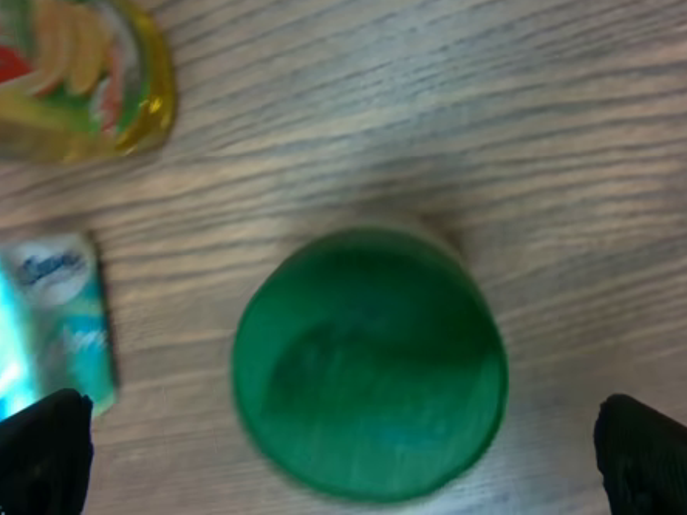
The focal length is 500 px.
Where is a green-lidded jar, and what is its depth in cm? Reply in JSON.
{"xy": [372, 367], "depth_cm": 11.4}
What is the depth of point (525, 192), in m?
0.19
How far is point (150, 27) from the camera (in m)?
0.19
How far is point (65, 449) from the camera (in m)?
0.09
